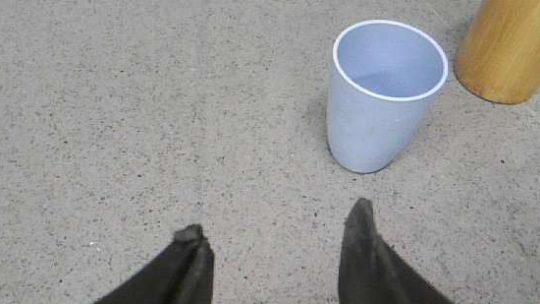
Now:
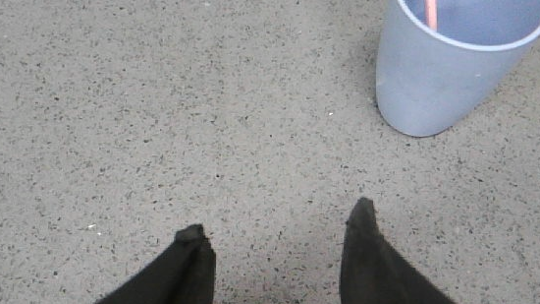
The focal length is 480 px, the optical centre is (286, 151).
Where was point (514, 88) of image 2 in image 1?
[439, 136]
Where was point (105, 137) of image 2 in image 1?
[105, 172]
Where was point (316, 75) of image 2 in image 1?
[281, 124]
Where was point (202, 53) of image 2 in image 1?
[188, 107]
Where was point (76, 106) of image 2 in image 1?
[81, 148]
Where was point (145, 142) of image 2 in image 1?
[139, 176]
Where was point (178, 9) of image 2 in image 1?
[168, 72]
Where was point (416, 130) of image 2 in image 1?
[360, 167]
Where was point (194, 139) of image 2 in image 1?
[180, 174]
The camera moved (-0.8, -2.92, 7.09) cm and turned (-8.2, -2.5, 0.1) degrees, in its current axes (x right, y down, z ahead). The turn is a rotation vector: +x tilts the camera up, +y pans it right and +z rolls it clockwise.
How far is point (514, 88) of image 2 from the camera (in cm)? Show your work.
Match in image 1: (439, 136)
Lens distortion: small
Corrected for the turn = (439, 136) rotated by (8.2, 2.5, -0.1) degrees = (465, 65)
Parallax in x = 465 - 514 = -49 px
Pixels from centre = 465 - 286 = 179 px
Depth = (focal length * move right - pixels from centre * move ahead) / parallax = (480 * (-0.8) - 179 * 7.09) / (-49) = (-384 - 1269.11) / (-49) = -1653.11 / (-49) = 33.7 cm
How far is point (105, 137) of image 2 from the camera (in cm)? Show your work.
Match in image 1: (105, 172)
Lens distortion: small
Corrected for the turn = (105, 172) rotated by (8.2, 2.5, -0.1) degrees = (128, 104)
Parallax in y = 104 - 137 = -33 px
Pixels from centre = 104 - 151 = -47 px
Depth = (focal length * move down - pixels from centre * move ahead) / parallax = (480 * (-2.92) - (-47) * 7.09) / (-33) = (-1401.6 - (-333.23)) / (-33) = -1068.37 / (-33) = 32.4 cm
